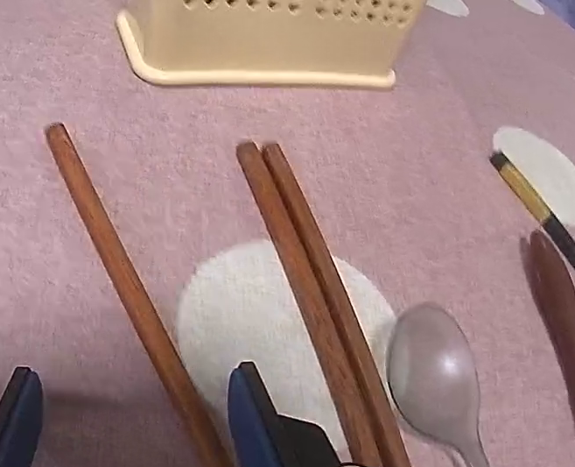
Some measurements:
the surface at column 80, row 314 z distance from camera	136 mm
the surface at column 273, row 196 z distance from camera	179 mm
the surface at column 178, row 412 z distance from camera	128 mm
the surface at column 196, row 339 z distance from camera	143 mm
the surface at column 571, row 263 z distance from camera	224 mm
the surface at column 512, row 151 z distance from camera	266 mm
